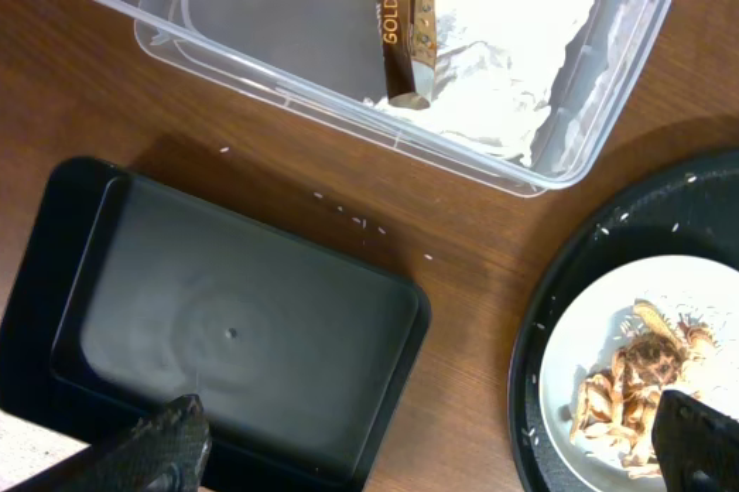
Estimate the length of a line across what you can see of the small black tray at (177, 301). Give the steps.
Real size ≈ 27.8 cm
Edge pixels: (18, 273), (391, 417)
Apparent size = √((391 - 18)² + (417 - 273)²) = 400 px
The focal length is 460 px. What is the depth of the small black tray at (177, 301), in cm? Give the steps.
Distance = focal length · real size / apparent size = 460 · 27.8 / 400 = 32.0 cm
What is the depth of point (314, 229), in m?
0.35
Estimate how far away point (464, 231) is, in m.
0.34
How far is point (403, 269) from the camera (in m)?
0.35
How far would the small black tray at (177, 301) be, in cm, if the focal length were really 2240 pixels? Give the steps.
Distance = focal length · real size / apparent size = 2240 · 27.8 / 400 = 155.7 cm
